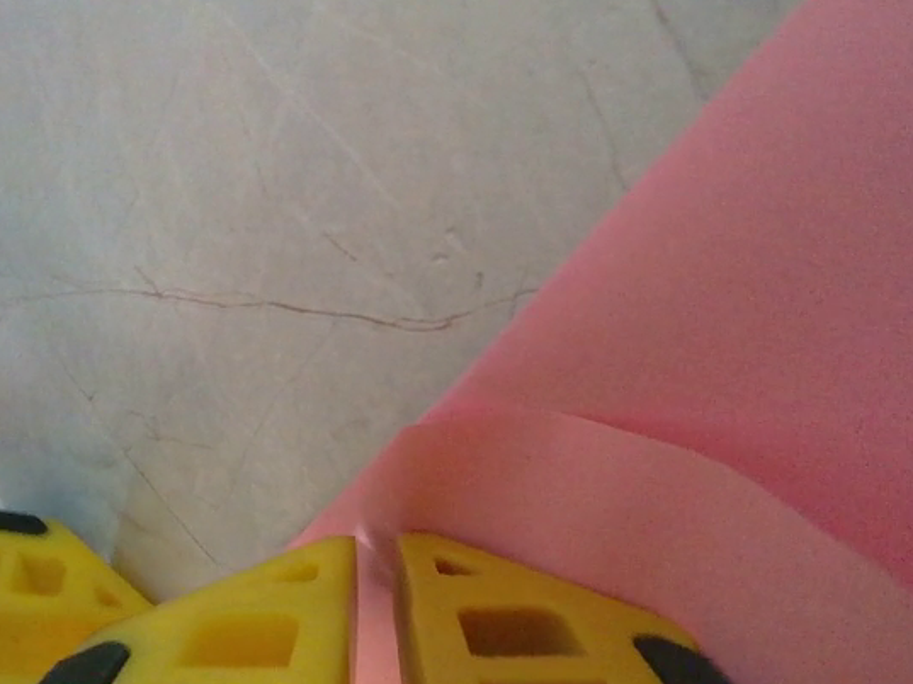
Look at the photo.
To line up with the pink paper near (733, 322), the gripper must shift right.
